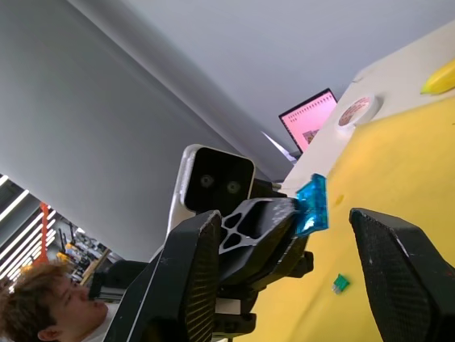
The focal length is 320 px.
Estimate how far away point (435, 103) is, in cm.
42.4
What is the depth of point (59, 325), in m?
0.858
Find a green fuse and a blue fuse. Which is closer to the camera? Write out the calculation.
Green fuse: at (341, 282), depth ≈ 32.2 cm
Blue fuse: at (310, 196), depth ≈ 10.1 cm
Comparison: 10.1 < 32.2
Closer to the camera: blue fuse
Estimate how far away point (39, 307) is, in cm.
84.4
